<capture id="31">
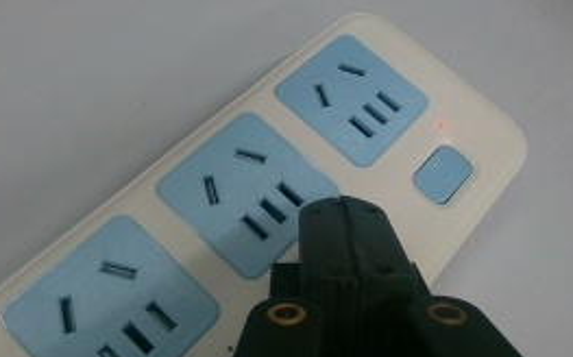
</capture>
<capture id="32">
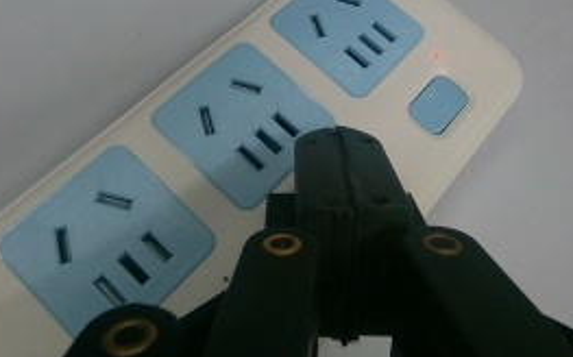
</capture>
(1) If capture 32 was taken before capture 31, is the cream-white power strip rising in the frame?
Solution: no
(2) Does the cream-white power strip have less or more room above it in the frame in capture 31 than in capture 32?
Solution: more
